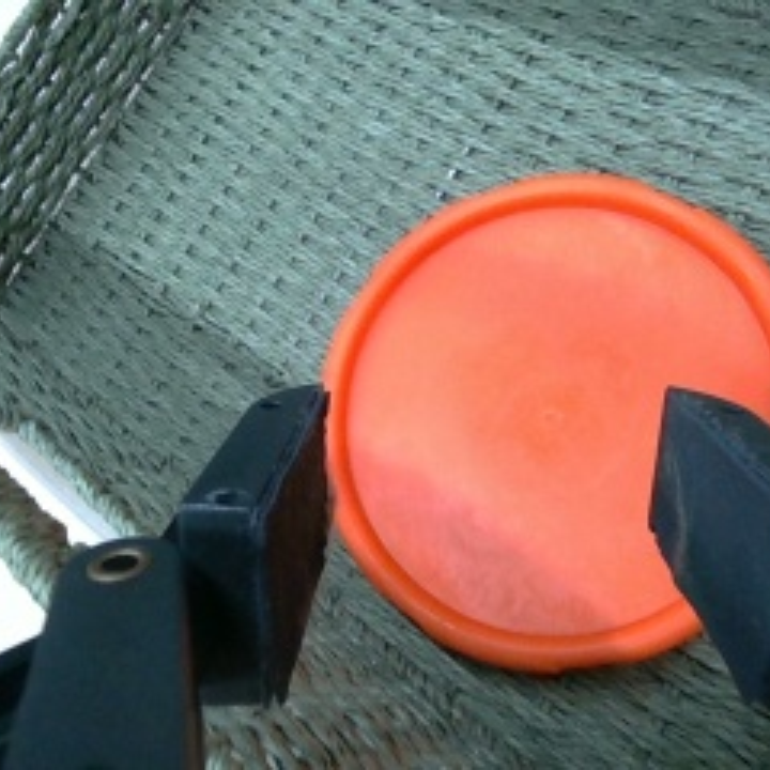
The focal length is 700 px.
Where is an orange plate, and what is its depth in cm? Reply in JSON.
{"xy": [572, 296], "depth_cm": 21.7}
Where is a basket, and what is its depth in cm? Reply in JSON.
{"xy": [65, 245], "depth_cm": 34.4}
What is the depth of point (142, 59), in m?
0.34
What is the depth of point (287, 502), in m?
0.08
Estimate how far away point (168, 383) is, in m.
0.30
